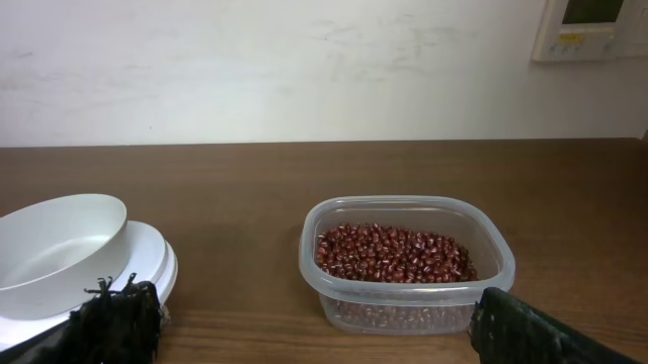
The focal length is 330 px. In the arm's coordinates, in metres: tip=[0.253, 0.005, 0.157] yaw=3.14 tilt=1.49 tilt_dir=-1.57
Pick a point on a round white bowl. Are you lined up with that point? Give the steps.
Round white bowl: pixel (64, 249)
Going straight down, the gripper lands: below the picture
Error right in the picture ~ -0.250 m
Error up in the picture ~ 0.171 m
Picture right, in the arm's axes = (cos(yaw), sin(yaw)) = (cos(3.14), sin(3.14)) = (-1.000, 0.002)
Picture up, in the arm's axes = (-sin(yaw), cos(yaw)) = (-0.002, -1.000)
Move = error right * picture right + error up * picture up = -0.250 * (-1.000, 0.002) + 0.171 * (-0.002, -1.000) = (0.250, -0.172) m
New position = tip + move = (0.253, 0.005) + (0.250, -0.172) = (0.503, -0.167) m
Length of the move = sqrt(0.250**2 + (-0.172)**2) = 0.303 m
Lined up (within 0.02 m)? 0.303 >= 0.02, so no
